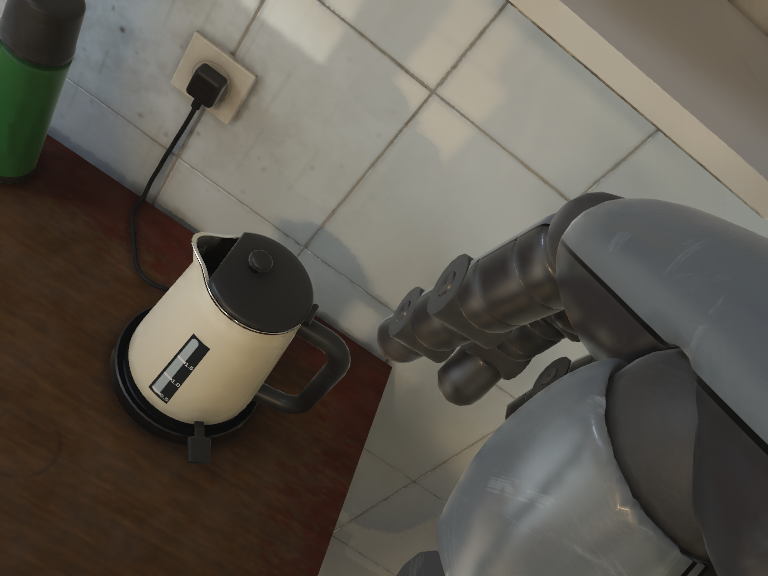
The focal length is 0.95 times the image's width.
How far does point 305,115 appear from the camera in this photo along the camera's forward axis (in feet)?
2.83

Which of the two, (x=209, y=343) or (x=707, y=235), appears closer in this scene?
(x=707, y=235)

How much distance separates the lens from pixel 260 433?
89.7cm

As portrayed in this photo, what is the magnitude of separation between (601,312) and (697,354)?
0.079 ft

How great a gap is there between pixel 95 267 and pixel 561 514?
2.935 feet

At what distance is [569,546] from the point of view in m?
0.08

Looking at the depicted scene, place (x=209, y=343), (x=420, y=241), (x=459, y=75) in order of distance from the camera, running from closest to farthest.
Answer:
(x=209, y=343) < (x=459, y=75) < (x=420, y=241)

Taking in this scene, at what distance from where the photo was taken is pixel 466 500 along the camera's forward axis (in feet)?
0.31

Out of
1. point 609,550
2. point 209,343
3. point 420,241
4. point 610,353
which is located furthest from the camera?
point 420,241

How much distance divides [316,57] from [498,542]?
0.78 meters

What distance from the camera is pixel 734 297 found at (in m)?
0.08

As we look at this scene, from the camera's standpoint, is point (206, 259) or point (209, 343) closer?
point (209, 343)

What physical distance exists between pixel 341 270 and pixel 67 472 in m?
0.42

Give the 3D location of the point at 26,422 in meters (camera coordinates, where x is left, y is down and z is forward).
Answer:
(0.368, 0.139, 0.753)

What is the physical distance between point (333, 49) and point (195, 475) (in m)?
0.50

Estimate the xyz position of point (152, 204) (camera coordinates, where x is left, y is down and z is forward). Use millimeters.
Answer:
(326, -118, 1029)

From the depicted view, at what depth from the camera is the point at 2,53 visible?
2.461 feet

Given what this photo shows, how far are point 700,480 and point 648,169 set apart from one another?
76.6cm

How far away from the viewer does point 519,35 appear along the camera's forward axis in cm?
73.0

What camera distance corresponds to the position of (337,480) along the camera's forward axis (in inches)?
36.27

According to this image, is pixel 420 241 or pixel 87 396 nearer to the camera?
pixel 87 396

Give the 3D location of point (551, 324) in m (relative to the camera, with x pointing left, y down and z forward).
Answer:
(-0.044, 0.010, 0.193)

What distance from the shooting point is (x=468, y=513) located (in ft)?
0.31
